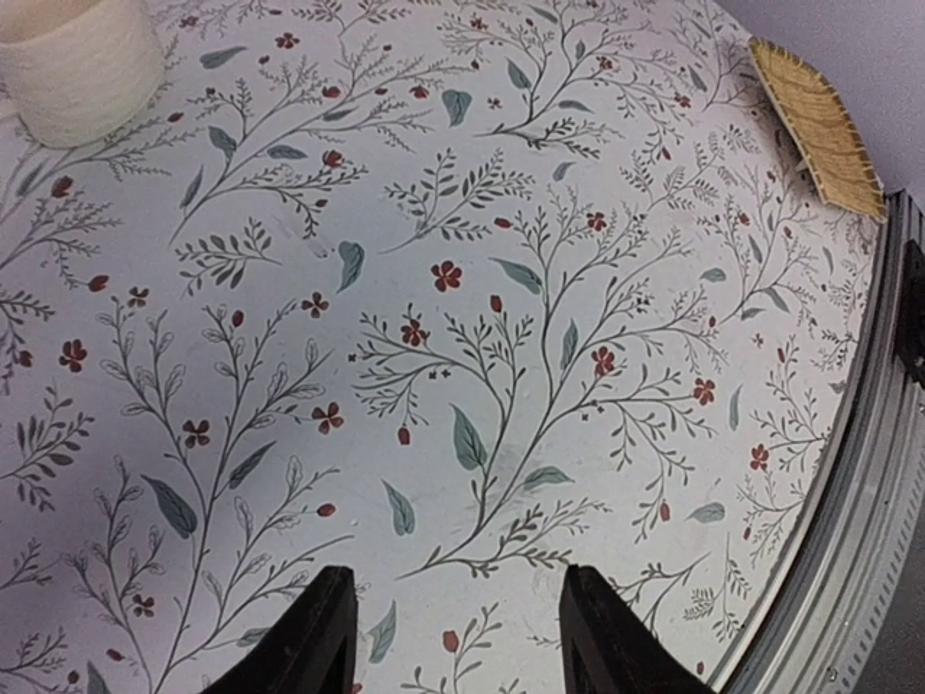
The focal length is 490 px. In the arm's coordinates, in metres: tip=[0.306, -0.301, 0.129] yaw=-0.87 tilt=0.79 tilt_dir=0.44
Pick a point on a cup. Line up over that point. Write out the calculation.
Cup: at (81, 61)
Where the gripper would land: (390, 538)
Gap right in the picture: about -0.182 m
Gap up in the picture: about 0.209 m
Picture right, in the arm's axes = (cos(yaw), sin(yaw)) = (cos(-0.87), sin(-0.87)) = (0.645, -0.764)
Picture up, in the arm's axes = (-sin(yaw), cos(yaw)) = (0.764, 0.645)
Move = gap right * picture right + gap up * picture up = -0.182 * (0.645, -0.764) + 0.209 * (0.764, 0.645) = (0.042, 0.274) m
New position = tip + move = (0.306, -0.301) + (0.042, 0.274) = (0.348, -0.027) m
Distance to move = sqrt(0.042^2 + 0.274^2) = 0.277 m
Lined up to begin with (within 0.02 m)? 0.277 >= 0.02, so no
